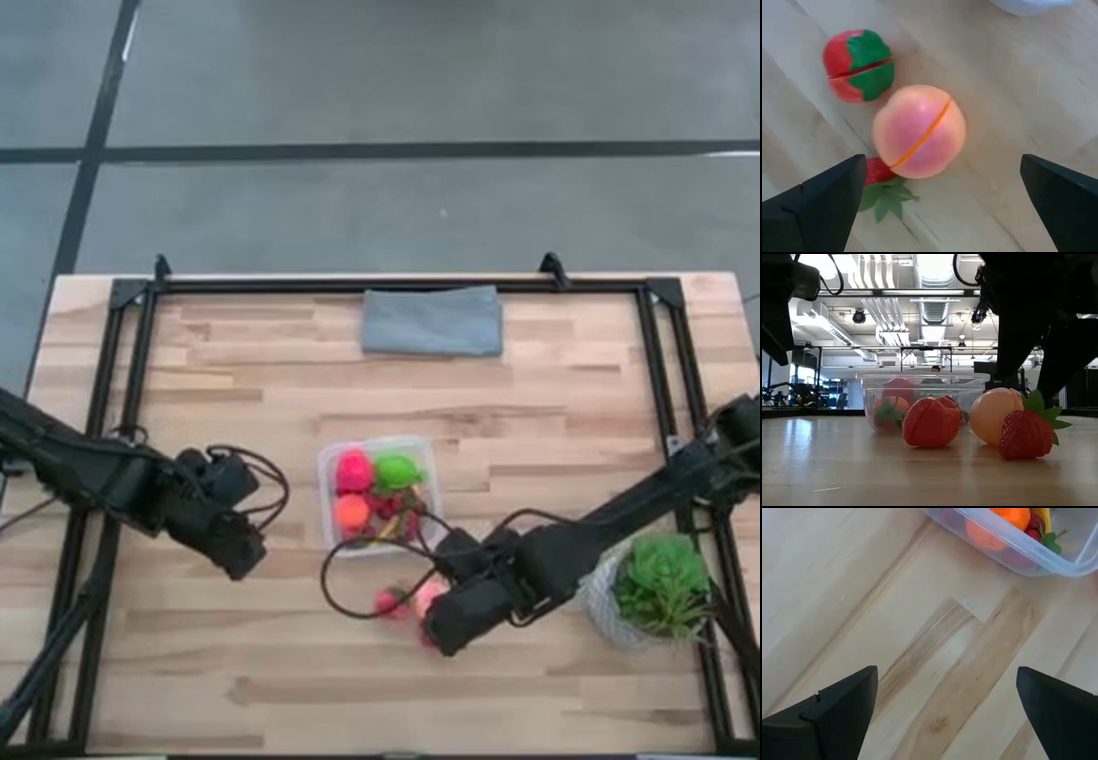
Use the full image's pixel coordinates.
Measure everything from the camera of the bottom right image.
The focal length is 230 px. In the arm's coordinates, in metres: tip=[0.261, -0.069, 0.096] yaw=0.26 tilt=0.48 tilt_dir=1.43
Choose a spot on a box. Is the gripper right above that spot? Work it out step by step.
Box: at (1094, 550)
Where the gripper would land: (918, 668)
Error right in the picture ≈ 0.119 m
Error up in the picture ≈ 0.085 m
Picture right, in the arm's axes = (cos(yaw), sin(yaw)) = (cos(0.26), sin(0.26)) = (0.966, 0.257)
Picture up, in the arm's axes = (-sin(yaw), cos(yaw)) = (-0.257, 0.966)
Move = error right × picture right + error up × picture up = 0.119 × (0.966, 0.257) + 0.085 × (-0.257, 0.966) = (0.093, 0.113) m
New position = tip + move = (0.261, -0.069) + (0.093, 0.113) = (0.354, 0.044) m
Length of the move = √(0.093² + 0.113²) = 0.146 m
Lined up (within 0.02 m)? 0.146 ≥ 0.02, so no
